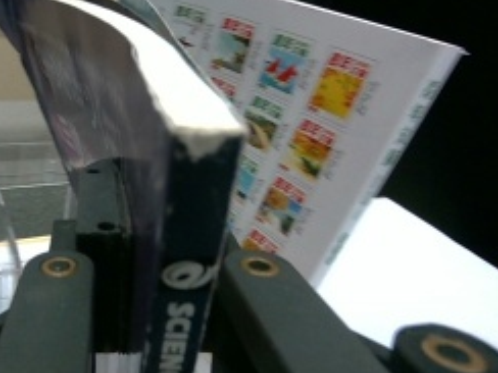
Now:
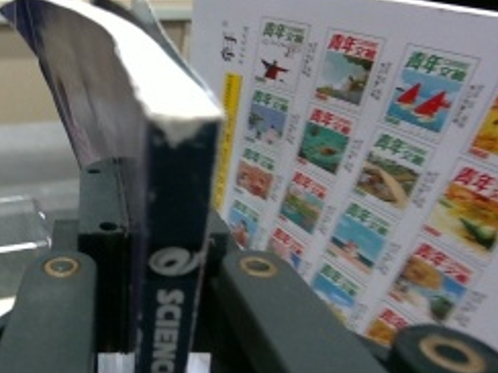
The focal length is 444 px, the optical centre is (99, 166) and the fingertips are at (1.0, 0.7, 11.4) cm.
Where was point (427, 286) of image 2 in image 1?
[279, 208]
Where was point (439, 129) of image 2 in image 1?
[291, 92]
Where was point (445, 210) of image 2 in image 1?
[292, 151]
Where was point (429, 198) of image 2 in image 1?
[283, 143]
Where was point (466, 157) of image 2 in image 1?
[305, 112]
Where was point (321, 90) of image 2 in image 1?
[215, 62]
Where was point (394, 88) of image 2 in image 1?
[264, 61]
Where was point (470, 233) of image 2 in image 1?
[306, 166]
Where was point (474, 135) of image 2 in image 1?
[311, 96]
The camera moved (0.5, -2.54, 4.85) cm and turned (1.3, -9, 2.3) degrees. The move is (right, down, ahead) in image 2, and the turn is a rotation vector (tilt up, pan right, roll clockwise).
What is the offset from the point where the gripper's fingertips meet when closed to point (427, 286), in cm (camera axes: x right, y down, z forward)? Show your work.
In image 1: (279, 208)
Lens distortion: small
Without the rotation = (279, 208) rotated by (-1.3, 9, -2.3) degrees = (369, 213)
Disparity in y = 213 − 286 = -73 px
Pixels from centre = 213 − 166 = 47 px
Depth = (focal length × move down − pixels from centre × move ahead) / disparity = (444 × (-2.54) − 47 × 4.85) / (-73) = (-1127.76 − 227.95) / (-73) = -1355.71 / (-73) = 18.6 cm
Right of the camera ≈ 13.9 cm
Down from the camera ≈ 5.1 cm
Offset = (right, down, depth) − fingertips = (13.9, 5.1, 18.6) − (1.0, 0.7, 11.4) = (12.9, 4.4, 7.2) cm
Is that point where the fingertips would close? no
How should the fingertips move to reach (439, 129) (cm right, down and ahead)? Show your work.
In image 1: (291, 92)
Lens distortion: small
Without the rotation = (291, 92) rotated by (-1.3, 9, -2.3) degrees = (376, 87)
Disparity in x = 376 − 439 = -63 px
Pixels from centre = 376 − 99 = 277 px
Depth = (focal length × move right − pixels from centre × move ahead) / disparity = (444 × 0.5 − 277 × 4.85) / (-63) = (222 − 1343.45) / (-63) = -1121.45 / (-63) = 17.8 cm
Right of the camera ≈ 13.8 cm
Down from the camera ≈ -1.5 cm
Offset = (right, down, depth) − fingertips = (13.8, -1.5, 17.8) − (1.0, 0.7, 11.4) = (12.8, -2.2, 6.4) cm
Is that point where the fingertips would close? no
